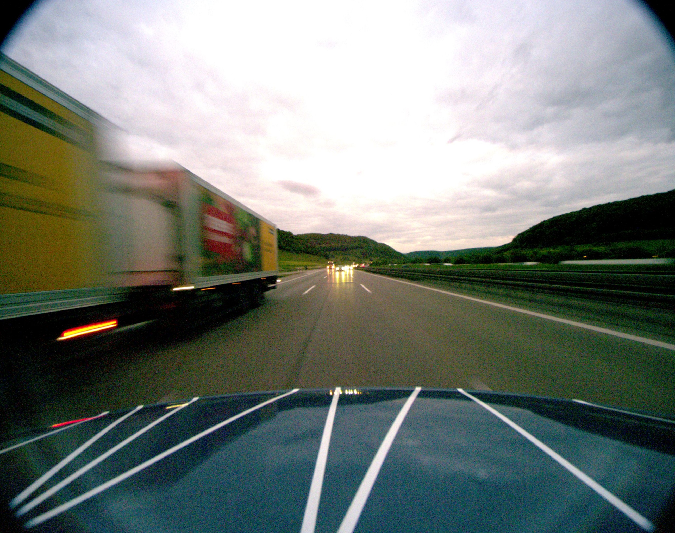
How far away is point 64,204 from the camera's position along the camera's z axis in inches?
110

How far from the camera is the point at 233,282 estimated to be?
716 cm

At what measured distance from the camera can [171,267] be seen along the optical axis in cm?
500

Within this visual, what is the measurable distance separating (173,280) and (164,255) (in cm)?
56

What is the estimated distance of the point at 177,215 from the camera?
16.3ft

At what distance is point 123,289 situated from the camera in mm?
3534

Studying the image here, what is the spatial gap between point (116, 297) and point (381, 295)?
34.8 ft

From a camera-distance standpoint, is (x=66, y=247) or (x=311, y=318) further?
(x=311, y=318)

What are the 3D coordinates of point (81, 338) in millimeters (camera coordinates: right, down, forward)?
(-3382, 917, 3115)

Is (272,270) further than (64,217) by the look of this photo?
Yes

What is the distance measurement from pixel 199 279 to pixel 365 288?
1196 centimetres

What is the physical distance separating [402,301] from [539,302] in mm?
4983

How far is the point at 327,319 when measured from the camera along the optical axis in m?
7.36

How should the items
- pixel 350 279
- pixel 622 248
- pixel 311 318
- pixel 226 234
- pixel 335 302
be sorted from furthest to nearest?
pixel 622 248 > pixel 350 279 > pixel 335 302 > pixel 311 318 > pixel 226 234

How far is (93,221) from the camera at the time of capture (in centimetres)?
312

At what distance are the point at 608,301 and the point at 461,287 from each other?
338 inches

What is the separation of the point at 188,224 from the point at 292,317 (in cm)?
421

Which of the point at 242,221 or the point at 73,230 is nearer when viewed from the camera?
the point at 73,230

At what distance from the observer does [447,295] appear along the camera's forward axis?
37.6 feet

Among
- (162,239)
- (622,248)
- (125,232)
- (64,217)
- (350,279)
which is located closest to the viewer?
(64,217)

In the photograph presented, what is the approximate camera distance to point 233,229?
283 inches

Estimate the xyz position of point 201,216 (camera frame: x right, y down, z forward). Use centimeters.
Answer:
(-324, -124, 560)

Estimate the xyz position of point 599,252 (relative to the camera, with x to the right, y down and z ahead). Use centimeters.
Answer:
(7764, -500, 7050)
